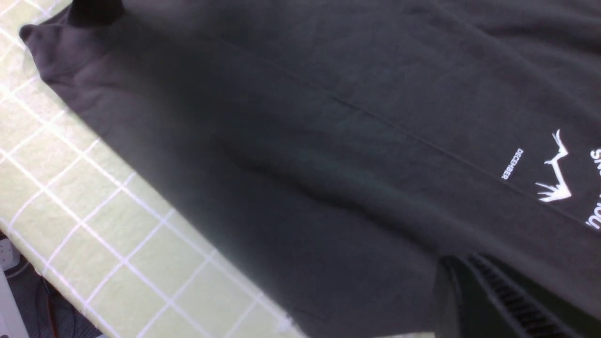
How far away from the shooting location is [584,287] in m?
0.289

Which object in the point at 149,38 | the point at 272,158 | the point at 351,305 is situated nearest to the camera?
the point at 351,305

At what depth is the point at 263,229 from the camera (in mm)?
324

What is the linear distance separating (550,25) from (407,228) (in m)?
0.219

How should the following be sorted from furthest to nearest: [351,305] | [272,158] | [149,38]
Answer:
[149,38]
[272,158]
[351,305]

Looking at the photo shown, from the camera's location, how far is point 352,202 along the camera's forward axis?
32.5 centimetres

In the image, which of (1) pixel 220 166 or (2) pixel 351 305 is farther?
(1) pixel 220 166

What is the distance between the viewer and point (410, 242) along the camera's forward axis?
31.1 cm

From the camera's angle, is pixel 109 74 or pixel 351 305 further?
pixel 109 74

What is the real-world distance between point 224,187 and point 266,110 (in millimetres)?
77

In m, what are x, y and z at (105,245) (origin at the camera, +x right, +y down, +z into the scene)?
(-0.157, 0.053, 0.329)

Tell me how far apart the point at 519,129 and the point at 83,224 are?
1.153 feet

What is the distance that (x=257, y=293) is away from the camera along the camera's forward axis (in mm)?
307

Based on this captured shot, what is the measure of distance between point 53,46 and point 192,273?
271 millimetres

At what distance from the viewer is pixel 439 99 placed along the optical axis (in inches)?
13.97

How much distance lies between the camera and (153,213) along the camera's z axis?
1.104ft

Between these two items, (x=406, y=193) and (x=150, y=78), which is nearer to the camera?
(x=406, y=193)

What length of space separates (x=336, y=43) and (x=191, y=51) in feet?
0.442

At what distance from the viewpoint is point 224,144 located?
0.355 m

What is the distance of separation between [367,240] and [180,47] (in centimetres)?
24.9

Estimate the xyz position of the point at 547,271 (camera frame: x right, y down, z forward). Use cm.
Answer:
(16.4, 6.5, 29.5)

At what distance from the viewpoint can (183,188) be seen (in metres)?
0.343

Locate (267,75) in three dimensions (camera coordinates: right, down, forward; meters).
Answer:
(-0.037, -0.091, 0.380)
